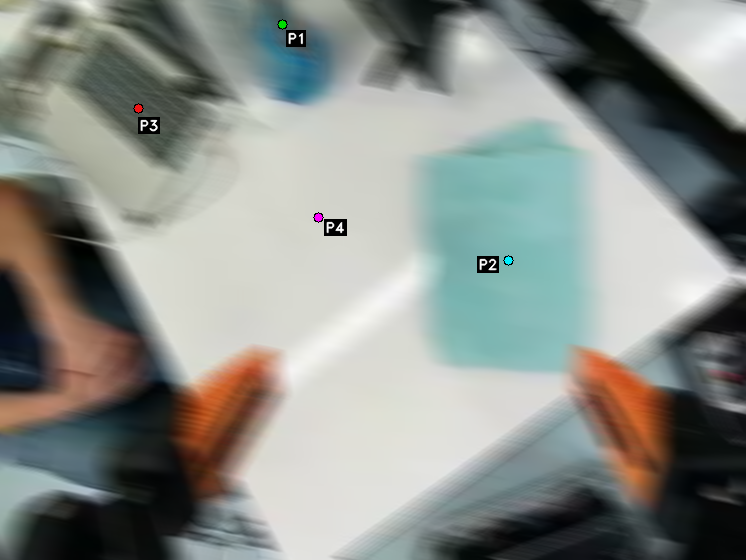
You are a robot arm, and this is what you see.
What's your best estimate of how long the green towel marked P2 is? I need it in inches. 10.3in.
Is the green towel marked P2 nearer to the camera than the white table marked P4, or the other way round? The green towel.
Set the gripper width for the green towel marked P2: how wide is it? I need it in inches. 6.5in.
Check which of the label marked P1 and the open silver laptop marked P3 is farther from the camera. The open silver laptop.
